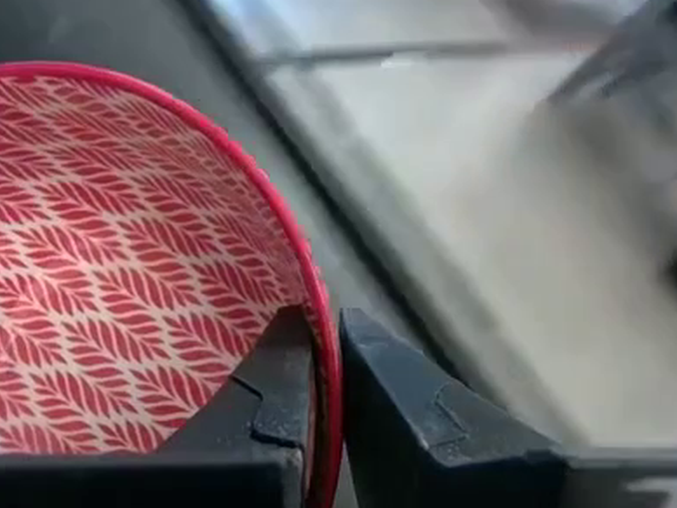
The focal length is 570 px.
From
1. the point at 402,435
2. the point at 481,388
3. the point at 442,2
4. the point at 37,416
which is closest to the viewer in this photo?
the point at 402,435

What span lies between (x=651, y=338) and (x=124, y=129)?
244.0 cm

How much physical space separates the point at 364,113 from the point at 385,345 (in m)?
2.118

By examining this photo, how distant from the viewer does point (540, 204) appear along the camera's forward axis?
2.371m

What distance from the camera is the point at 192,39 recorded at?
469 mm

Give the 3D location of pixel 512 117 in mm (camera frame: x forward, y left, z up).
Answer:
(2698, -799, 636)

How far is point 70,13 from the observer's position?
41.9 cm

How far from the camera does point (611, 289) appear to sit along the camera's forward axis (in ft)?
7.422

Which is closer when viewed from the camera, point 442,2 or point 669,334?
point 669,334

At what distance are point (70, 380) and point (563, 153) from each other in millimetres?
2860

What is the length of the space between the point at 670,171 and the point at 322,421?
129.54 inches

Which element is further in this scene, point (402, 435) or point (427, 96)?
point (427, 96)

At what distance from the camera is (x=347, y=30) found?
95.68 inches

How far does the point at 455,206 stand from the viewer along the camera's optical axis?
2.078 meters

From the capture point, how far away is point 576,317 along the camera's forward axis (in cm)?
205.6

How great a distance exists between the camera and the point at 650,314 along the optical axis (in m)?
2.300

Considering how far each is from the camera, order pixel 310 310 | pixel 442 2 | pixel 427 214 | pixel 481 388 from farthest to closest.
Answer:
pixel 442 2 → pixel 427 214 → pixel 481 388 → pixel 310 310

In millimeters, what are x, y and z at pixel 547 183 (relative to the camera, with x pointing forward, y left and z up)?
(2494, -880, 302)

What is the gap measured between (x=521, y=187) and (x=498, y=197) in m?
0.195

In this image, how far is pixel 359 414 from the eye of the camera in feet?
0.272

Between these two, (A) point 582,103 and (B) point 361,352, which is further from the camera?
(A) point 582,103

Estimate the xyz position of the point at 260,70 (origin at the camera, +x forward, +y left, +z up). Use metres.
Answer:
(0.471, 0.067, 0.155)

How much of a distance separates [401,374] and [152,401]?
0.074m
